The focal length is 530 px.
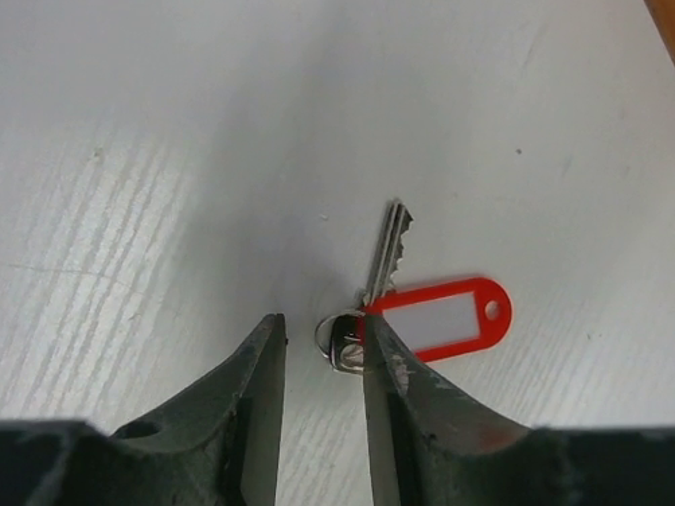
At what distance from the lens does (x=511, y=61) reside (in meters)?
0.153

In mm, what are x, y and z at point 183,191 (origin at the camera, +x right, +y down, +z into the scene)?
(-41, -16, 138)

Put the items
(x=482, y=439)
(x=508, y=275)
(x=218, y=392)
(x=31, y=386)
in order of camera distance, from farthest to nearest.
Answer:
(x=508, y=275), (x=31, y=386), (x=218, y=392), (x=482, y=439)

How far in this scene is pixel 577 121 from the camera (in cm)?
16.0

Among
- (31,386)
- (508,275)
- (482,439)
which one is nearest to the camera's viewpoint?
(482,439)

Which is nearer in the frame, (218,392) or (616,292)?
(218,392)

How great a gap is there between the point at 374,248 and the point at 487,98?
0.179ft

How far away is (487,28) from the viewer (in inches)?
5.89

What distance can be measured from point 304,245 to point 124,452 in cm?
11.0

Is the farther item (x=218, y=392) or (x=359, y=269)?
(x=359, y=269)

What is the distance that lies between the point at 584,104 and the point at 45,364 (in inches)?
6.76

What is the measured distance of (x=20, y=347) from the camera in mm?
136

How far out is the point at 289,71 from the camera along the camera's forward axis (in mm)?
140

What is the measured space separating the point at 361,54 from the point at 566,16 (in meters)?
0.064

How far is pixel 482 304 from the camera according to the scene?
0.160 m

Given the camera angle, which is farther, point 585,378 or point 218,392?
point 585,378

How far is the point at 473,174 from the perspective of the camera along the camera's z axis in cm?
15.5

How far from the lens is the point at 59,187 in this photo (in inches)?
5.20

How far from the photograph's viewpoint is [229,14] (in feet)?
0.441

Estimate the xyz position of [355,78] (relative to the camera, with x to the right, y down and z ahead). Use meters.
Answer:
(0.005, -0.048, 0.144)

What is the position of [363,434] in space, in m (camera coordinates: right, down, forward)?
(0.008, 0.055, 0.160)

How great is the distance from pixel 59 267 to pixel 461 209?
0.112 metres

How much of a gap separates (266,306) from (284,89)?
0.195ft
